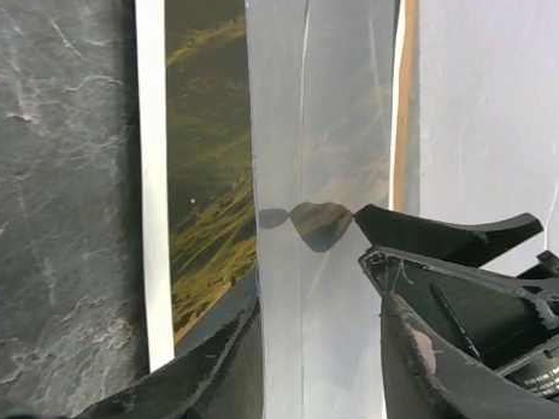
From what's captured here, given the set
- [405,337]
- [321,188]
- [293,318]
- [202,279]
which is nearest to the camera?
[405,337]

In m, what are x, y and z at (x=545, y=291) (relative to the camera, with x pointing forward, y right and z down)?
(0.227, 0.123, 0.038)

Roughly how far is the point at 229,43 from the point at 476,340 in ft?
0.57

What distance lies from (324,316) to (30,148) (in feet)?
0.66

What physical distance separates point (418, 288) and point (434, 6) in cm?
37.1

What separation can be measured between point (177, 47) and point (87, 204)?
0.06 meters

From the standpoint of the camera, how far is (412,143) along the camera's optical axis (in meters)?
0.51

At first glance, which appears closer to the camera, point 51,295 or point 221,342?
point 221,342

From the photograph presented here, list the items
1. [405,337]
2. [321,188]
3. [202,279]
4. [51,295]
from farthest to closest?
[321,188] → [202,279] → [51,295] → [405,337]

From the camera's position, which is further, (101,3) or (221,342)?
(101,3)

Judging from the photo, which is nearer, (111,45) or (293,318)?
(111,45)

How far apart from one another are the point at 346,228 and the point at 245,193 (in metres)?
0.13

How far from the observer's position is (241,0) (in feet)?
0.65

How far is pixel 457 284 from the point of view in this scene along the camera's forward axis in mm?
237

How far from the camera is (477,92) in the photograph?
521 mm

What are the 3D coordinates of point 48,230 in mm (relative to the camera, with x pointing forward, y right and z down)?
(133, -56, 5)

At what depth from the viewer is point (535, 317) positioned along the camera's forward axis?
0.761 ft

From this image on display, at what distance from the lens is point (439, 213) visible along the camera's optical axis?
1.887ft

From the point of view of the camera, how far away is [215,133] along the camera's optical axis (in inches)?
7.39

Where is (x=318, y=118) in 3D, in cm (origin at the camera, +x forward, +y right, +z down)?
(27.2, 2.1, -4.7)

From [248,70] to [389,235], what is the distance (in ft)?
0.54

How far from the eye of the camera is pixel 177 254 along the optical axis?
171 mm

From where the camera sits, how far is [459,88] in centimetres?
52.7
